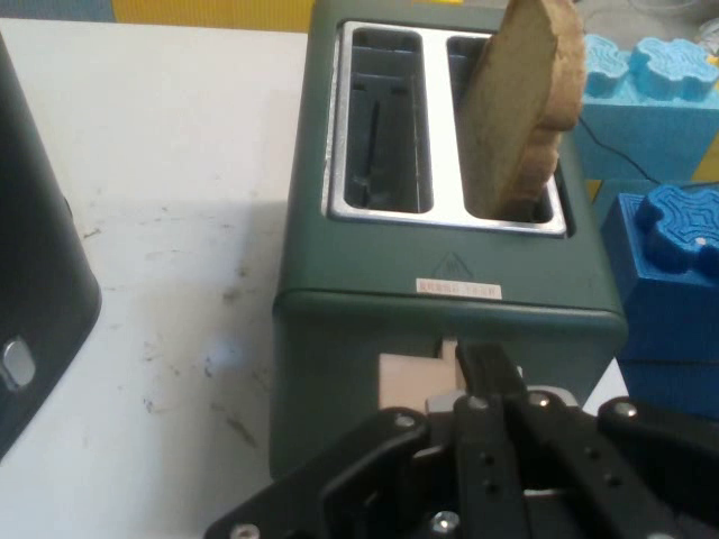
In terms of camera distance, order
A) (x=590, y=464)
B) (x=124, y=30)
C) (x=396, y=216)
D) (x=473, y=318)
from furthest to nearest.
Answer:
(x=124, y=30) > (x=396, y=216) > (x=473, y=318) > (x=590, y=464)

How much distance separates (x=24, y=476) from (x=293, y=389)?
0.546 feet

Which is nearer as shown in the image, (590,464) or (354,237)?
(590,464)

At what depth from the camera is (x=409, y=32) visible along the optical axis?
13.41 inches

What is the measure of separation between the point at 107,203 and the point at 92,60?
0.599 feet

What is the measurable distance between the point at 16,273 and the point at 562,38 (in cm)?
25.5

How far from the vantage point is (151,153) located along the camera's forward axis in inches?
20.16

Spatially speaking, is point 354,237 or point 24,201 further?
point 24,201

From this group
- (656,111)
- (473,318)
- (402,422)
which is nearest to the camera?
(402,422)

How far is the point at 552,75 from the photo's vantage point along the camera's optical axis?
24.8cm

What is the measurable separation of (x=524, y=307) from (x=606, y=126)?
896mm

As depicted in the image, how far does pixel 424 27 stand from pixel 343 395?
7.65 inches

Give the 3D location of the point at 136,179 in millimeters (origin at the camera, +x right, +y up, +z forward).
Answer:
(-161, 65, 492)

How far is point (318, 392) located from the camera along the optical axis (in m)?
0.265

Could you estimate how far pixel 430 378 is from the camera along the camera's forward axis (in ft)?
0.738

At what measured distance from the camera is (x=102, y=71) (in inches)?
22.67

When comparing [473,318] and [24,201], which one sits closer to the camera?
[473,318]

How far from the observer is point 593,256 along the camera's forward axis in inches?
9.95

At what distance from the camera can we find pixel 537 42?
26.6cm

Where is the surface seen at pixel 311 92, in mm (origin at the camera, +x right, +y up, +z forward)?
(-22, 79, 303)

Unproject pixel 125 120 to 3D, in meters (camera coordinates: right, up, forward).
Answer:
(-0.183, 0.116, 0.534)

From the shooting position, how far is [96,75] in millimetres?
570

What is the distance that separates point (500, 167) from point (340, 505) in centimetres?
19.2
